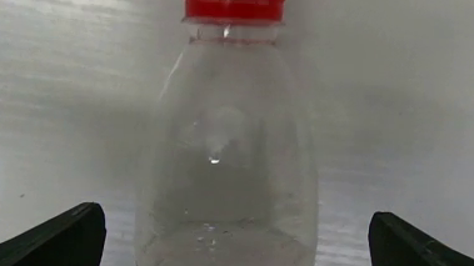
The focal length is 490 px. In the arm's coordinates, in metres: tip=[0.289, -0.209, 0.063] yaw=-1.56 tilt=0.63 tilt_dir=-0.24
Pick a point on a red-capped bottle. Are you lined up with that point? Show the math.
Red-capped bottle: pixel (226, 196)
Spot straight below the gripper: (217, 169)
Gap right in the picture ≈ 0.004 m
Gap up in the picture ≈ -0.012 m
Picture right, in the arm's axes = (cos(yaw), sin(yaw)) = (cos(-1.56), sin(-1.56)) = (0.011, -1.000)
Picture up, in the arm's axes = (-sin(yaw), cos(yaw)) = (1.000, 0.011)
Move = gap right · picture right + gap up · picture up = 0.004 · (0.011, -1.000) + (-0.012) · (1.000, 0.011) = (-0.012, -0.004) m
New position = tip + move = (0.289, -0.209) + (-0.012, -0.004) = (0.277, -0.213) m
Distance to move = √((-0.012)² + (-0.004)²) = 0.013 m
Lined up (within 0.02 m)? 0.013 < 0.02, so yes
